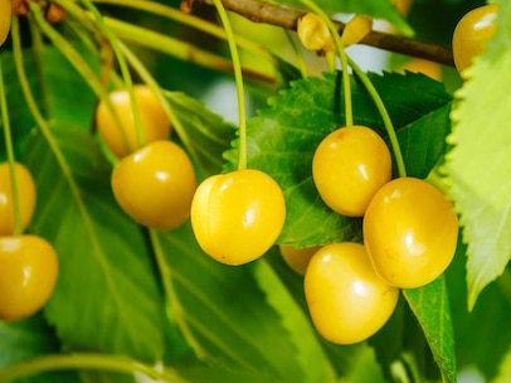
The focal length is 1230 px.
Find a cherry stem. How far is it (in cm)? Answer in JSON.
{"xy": [175, 18], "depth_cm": 29.9}
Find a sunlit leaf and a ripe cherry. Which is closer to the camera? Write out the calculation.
Sunlit leaf: pixel (321, 117), depth ≈ 26.0 cm
Ripe cherry: pixel (410, 232), depth ≈ 23.3 cm
Compare the depths: 23.3 < 26.0
Closer: ripe cherry
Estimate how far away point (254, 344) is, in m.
0.322
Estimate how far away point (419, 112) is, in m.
0.265
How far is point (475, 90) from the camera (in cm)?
20.7
